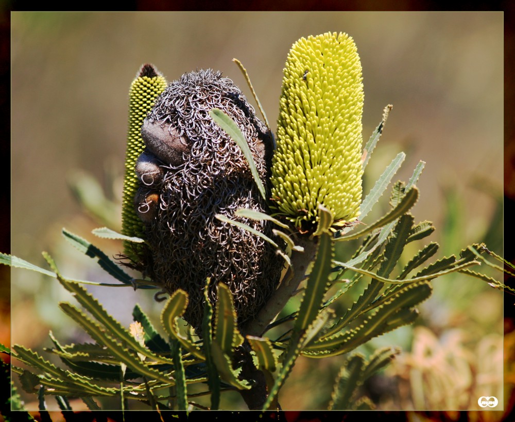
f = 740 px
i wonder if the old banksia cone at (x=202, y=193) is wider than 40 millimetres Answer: Yes
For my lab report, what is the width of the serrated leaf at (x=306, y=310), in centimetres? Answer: About 1 centimetre
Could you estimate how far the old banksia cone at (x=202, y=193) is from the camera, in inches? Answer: About 19 inches
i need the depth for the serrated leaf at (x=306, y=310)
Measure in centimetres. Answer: About 43 centimetres
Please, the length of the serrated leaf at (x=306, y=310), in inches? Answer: About 4 inches
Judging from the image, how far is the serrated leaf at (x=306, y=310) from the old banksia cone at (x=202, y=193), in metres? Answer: About 0.11 metres
